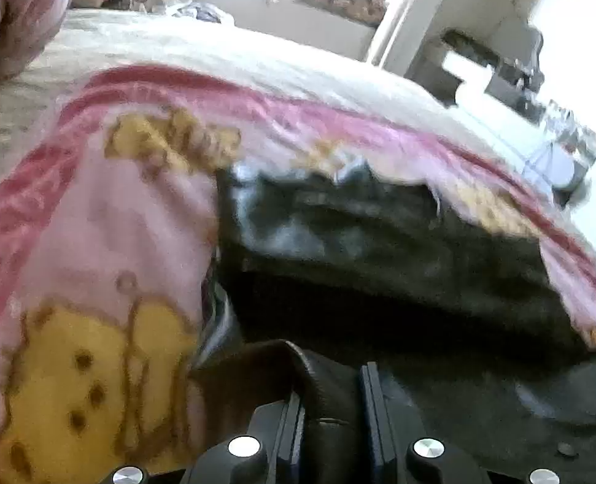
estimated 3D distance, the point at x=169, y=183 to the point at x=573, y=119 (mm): 2271
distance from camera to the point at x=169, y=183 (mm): 396
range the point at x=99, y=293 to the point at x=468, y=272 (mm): 359
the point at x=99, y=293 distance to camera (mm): 257
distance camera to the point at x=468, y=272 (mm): 383
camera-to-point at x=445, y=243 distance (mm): 411
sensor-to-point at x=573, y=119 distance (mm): 1704
